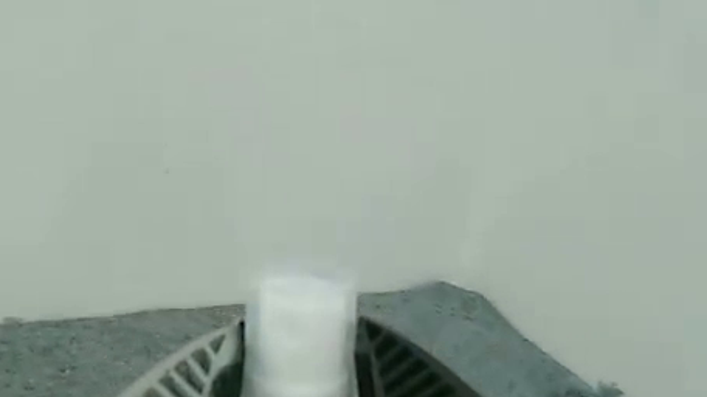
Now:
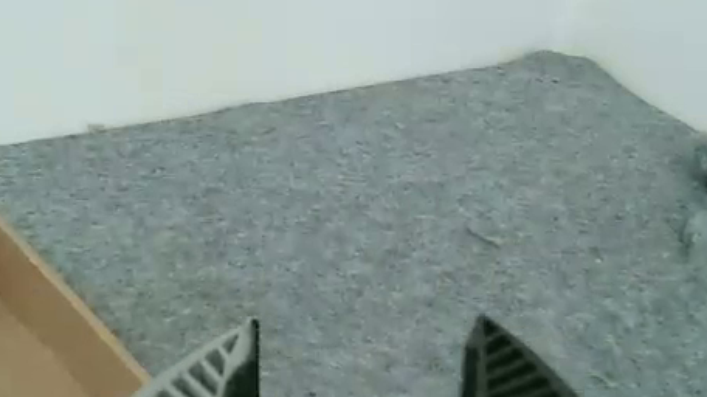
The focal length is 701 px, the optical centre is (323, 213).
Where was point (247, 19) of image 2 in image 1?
[176, 233]
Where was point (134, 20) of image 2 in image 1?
[70, 226]
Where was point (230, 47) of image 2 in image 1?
[156, 255]
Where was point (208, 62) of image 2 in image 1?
[133, 267]
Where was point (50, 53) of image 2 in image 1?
out of view
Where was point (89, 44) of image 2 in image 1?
[22, 242]
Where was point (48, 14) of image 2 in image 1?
out of view
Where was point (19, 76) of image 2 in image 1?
out of view
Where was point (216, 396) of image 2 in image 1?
on the gripper
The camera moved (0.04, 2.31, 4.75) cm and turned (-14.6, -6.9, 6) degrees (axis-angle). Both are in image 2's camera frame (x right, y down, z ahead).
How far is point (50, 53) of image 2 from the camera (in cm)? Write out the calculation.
Match in image 1: out of view, so can't triangulate
Depth ≈ 47.7 cm
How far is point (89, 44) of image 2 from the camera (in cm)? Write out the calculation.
Match in image 1: (22, 242)
Lens distortion: small
Corrected for the turn = (22, 242) rotated by (14.6, 6.9, -6) degrees = (109, 90)
Shift in y = 90 - 44 = 46 px
Pixels from centre = 90 - 213 = -123 px
Depth = (focal length * move down - pixels from centre * move ahead) / shift = (701 * 2.31 - (-123) * 4.75) / 46 = (1619.31 - (-584.25)) / 46 = 2203.56 / 46 = 47.9 cm
